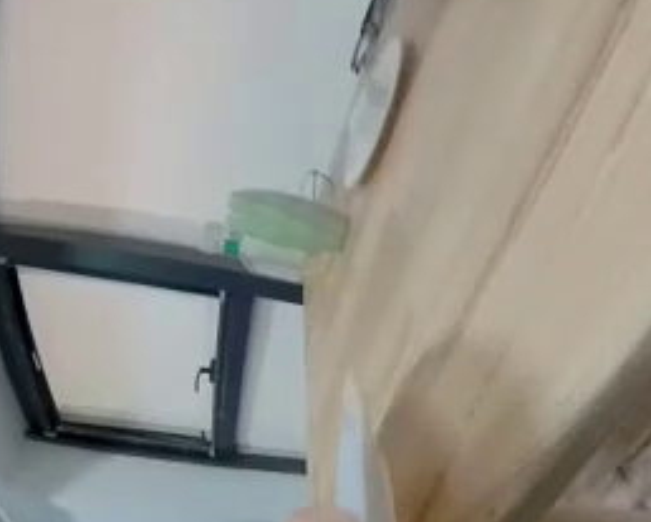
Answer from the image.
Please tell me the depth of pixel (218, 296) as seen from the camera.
~117.7 centimeters
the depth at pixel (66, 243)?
~104.7 centimeters
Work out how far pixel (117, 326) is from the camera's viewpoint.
~124.3 centimeters
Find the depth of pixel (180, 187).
~108.8 centimeters
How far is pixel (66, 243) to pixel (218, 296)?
~46.6 centimeters
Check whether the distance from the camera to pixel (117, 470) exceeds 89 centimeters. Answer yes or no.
yes
